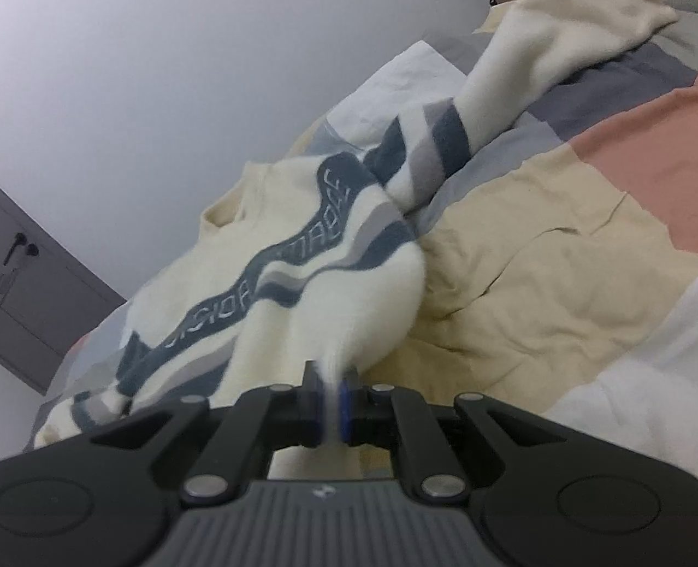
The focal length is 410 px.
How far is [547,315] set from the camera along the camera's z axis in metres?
0.23

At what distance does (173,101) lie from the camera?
3.411ft

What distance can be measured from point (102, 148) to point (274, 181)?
36.19 inches

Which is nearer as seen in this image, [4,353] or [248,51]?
[248,51]

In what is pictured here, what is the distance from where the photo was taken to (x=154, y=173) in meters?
1.16

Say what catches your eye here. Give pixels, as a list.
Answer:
- bedspread [566,273]

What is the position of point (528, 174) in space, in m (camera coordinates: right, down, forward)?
(0.149, -0.090, 0.307)

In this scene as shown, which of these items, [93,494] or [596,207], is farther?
[596,207]

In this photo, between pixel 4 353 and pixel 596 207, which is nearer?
pixel 596 207

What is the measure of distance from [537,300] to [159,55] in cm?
117.9

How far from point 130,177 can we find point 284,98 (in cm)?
55.8

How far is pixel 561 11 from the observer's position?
288 millimetres

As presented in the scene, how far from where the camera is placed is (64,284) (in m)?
1.29

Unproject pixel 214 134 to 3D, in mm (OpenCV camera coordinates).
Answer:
(-399, -449, 1122)

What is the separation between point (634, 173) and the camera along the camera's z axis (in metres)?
0.24

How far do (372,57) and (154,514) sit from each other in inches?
47.80

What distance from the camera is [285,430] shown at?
0.09 metres

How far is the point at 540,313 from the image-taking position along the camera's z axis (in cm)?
23.4
